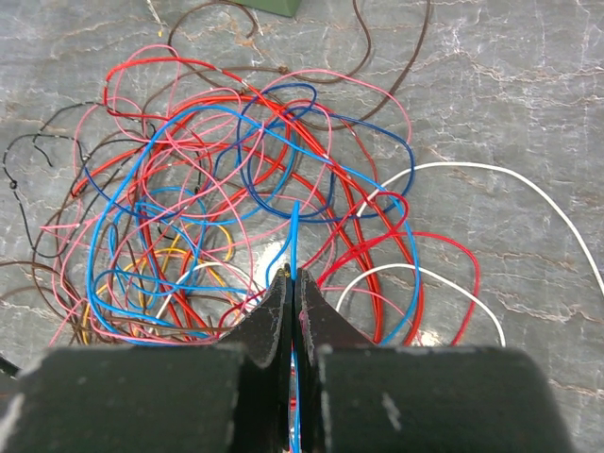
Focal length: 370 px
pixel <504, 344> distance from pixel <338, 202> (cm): 13.0
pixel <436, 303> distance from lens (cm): 22.3
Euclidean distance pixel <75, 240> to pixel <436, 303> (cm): 26.6
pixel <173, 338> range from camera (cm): 24.8
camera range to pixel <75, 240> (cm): 28.4
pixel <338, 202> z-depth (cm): 24.7
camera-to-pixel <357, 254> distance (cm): 23.2
